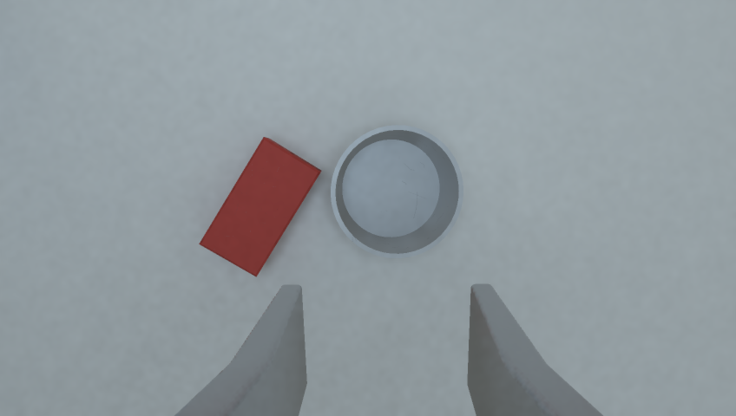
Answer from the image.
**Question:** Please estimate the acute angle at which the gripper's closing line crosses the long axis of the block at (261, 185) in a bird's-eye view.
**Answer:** around 57°

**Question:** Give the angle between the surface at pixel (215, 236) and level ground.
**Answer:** around 0°

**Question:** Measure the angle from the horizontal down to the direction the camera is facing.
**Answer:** around 82°

